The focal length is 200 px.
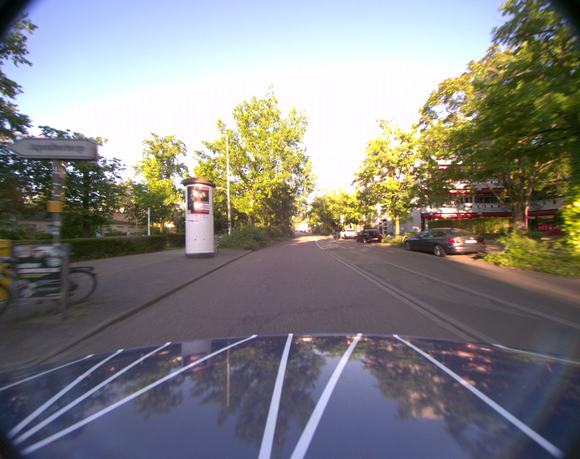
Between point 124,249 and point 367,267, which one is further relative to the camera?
point 124,249

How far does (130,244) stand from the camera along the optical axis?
1198 centimetres

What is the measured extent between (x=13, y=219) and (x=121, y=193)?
922cm

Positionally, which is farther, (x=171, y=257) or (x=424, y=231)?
(x=424, y=231)

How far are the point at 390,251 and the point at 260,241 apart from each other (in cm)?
1131

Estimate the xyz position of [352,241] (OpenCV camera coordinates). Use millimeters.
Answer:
(7704, 1230, 25646)

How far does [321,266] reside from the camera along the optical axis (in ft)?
29.6

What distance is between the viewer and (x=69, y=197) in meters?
17.8

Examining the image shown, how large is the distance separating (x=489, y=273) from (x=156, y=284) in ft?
37.7

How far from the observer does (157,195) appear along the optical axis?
15.9 m

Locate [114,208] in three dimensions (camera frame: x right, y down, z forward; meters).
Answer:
(-17.39, -2.31, 20.01)

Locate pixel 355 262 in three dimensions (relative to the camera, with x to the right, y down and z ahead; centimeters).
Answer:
(303, 146, 968)

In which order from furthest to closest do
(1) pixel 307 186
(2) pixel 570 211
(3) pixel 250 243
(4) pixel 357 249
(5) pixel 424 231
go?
(5) pixel 424 231 → (1) pixel 307 186 → (3) pixel 250 243 → (4) pixel 357 249 → (2) pixel 570 211

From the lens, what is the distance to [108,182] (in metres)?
20.3

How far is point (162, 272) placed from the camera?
7.94 m

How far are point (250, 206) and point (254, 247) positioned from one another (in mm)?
8827

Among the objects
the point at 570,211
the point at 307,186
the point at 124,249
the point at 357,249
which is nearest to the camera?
the point at 570,211

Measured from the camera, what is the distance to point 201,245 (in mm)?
10559

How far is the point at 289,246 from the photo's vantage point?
20117mm

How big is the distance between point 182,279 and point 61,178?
18.0 m

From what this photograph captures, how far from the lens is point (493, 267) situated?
813cm

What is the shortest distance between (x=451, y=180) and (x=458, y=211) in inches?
719

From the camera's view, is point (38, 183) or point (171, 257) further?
point (38, 183)
